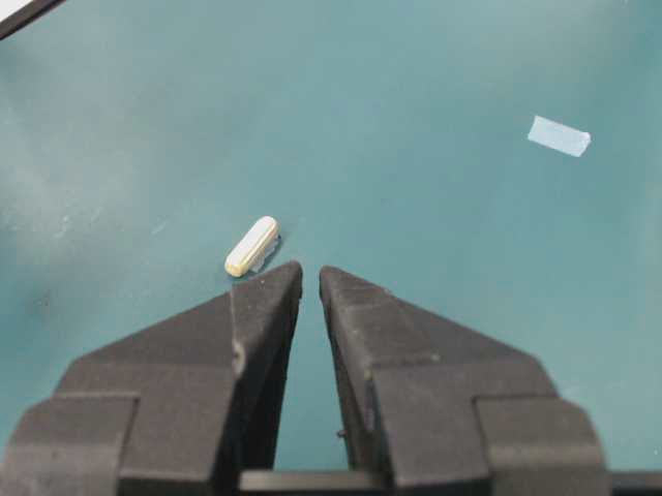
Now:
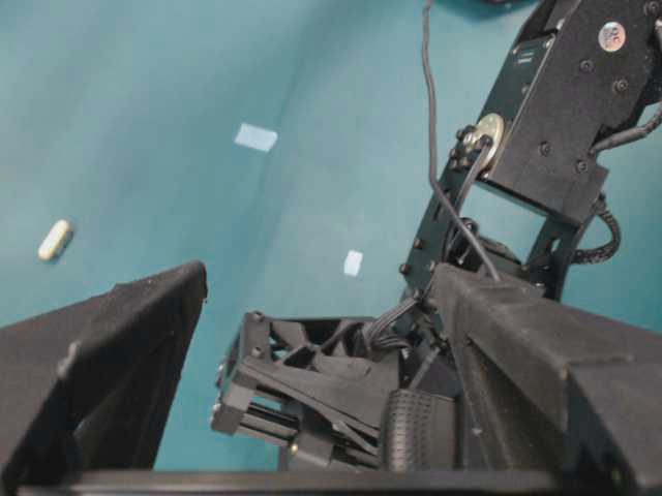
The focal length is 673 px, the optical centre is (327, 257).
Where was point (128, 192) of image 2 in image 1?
[370, 192]
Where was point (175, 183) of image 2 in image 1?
[441, 187]
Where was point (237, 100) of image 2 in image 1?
[525, 88]
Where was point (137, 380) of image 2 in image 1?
on the gripper
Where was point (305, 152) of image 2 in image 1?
[637, 166]
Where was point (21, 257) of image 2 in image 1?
[194, 270]
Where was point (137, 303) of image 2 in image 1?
on the gripper
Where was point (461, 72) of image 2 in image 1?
out of view
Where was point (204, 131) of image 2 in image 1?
[481, 121]
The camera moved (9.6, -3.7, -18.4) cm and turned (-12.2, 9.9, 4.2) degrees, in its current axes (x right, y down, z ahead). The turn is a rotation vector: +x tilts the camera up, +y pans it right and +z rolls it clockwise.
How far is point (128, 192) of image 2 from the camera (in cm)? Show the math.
Match in image 1: (370, 192)
Lens distortion: small
With the camera's turn undone = (370, 192) rotated by (12.2, -9.9, -4.2) degrees = (242, 42)
Disparity in y = 42 − 192 = -150 px
Pixels from centre = 42 − 257 = -215 px
Depth = (focal length × move down − pixels from centre × move ahead) ÷ disparity = (673 × (-3.7) − (-215) × (-18.4)) ÷ (-150) = (-2490.1 − 3956) ÷ (-150) = -6446.1 ÷ (-150) = 43.0 cm
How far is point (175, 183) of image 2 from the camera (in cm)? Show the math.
Match in image 1: (441, 187)
Lens distortion: small
With the camera's turn undone = (441, 187) rotated by (12.2, -9.9, -4.2) degrees = (315, 34)
Disparity in y = 34 − 183 = -149 px
Pixels from centre = 34 − 257 = -223 px
Depth = (focal length × move down − pixels from centre × move ahead) ÷ disparity = (673 × (-3.7) − (-223) × (-18.4)) ÷ (-149) = (-2490.1 − 4103.2) ÷ (-149) = -6593.3 ÷ (-149) = 44.3 cm
